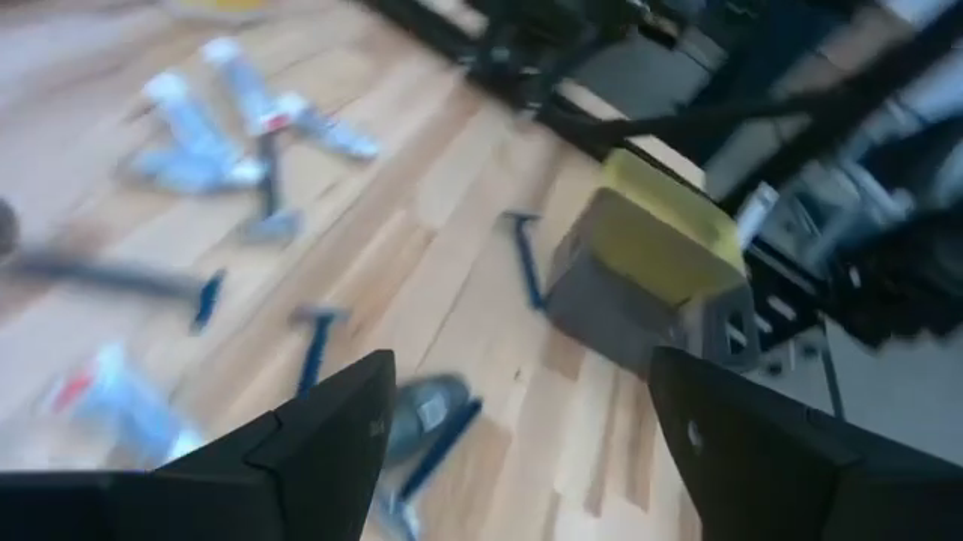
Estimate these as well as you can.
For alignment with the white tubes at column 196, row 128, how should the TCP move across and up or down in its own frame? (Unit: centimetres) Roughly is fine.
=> 25 centimeters to the left, then 3 centimeters up
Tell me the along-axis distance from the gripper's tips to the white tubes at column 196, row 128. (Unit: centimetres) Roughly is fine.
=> 32 centimeters
